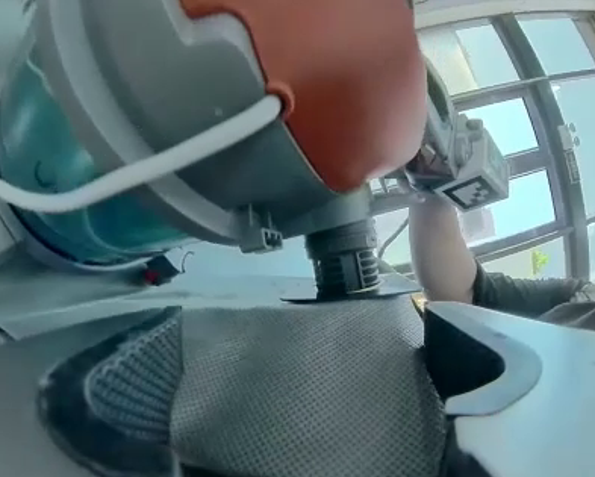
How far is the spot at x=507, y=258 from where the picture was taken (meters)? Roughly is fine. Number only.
1.89
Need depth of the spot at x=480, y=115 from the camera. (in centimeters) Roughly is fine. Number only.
175
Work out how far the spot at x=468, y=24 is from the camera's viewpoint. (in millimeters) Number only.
1506
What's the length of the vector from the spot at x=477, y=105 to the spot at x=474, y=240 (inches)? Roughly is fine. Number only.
57
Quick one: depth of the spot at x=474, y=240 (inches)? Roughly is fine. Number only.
79
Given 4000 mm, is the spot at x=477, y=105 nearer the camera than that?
Yes
